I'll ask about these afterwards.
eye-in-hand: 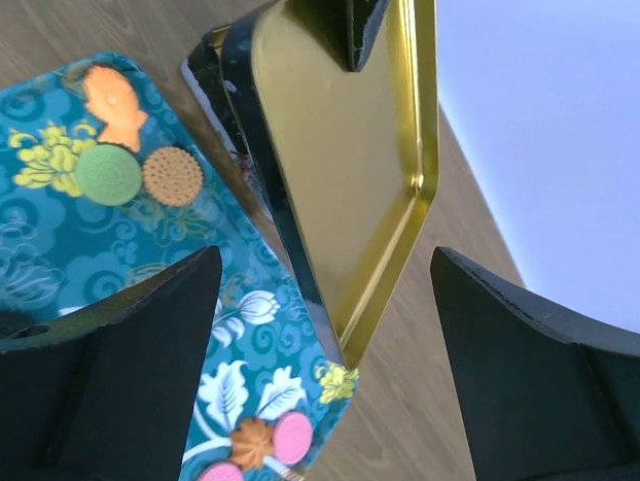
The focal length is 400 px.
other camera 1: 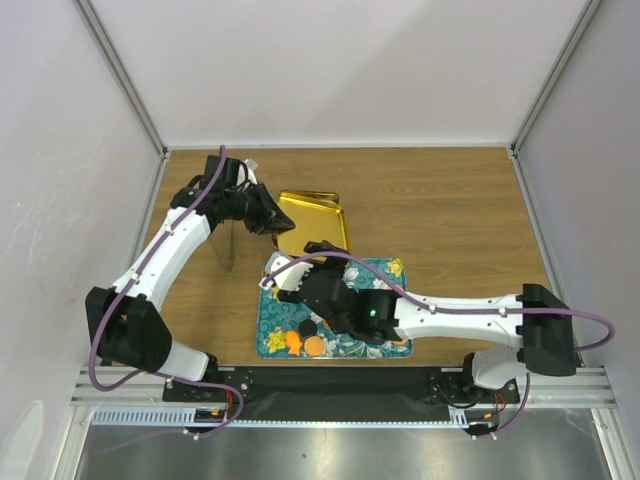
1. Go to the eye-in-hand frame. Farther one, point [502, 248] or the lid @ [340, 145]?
point [502, 248]
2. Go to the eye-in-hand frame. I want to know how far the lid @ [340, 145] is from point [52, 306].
about 8.6 inches
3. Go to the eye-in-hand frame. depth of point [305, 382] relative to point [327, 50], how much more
about 8.8 inches
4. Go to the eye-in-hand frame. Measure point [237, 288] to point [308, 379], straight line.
about 4.7 inches
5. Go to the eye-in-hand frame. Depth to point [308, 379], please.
about 15.6 inches
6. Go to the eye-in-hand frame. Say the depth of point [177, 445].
about 4.3 inches
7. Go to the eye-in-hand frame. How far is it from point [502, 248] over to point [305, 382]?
about 19.7 inches
